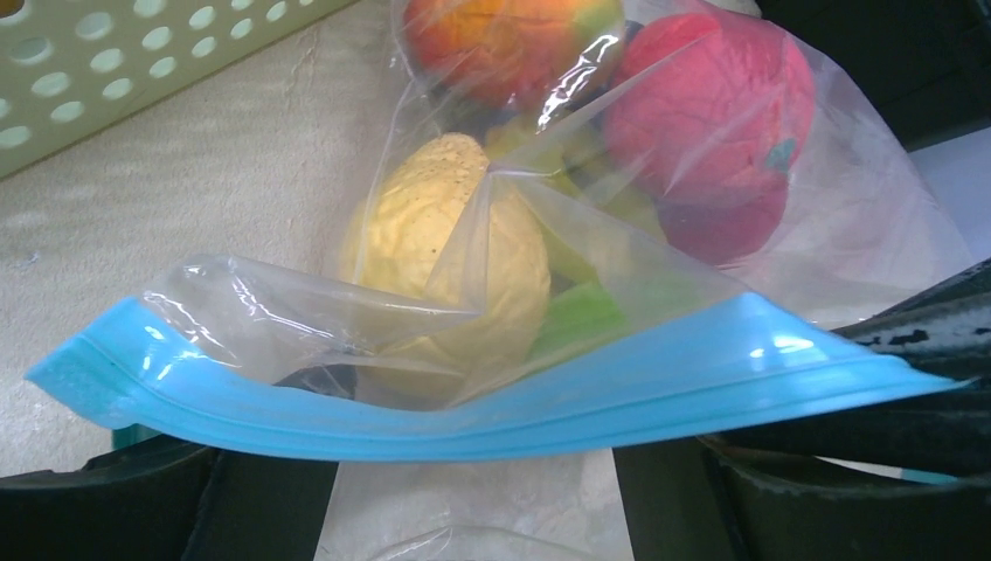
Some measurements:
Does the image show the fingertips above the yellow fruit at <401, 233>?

No.

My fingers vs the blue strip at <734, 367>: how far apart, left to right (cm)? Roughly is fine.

About 3 cm to the right, I think.

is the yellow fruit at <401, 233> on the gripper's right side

No.

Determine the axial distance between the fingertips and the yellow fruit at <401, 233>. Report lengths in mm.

Close to 33 mm.

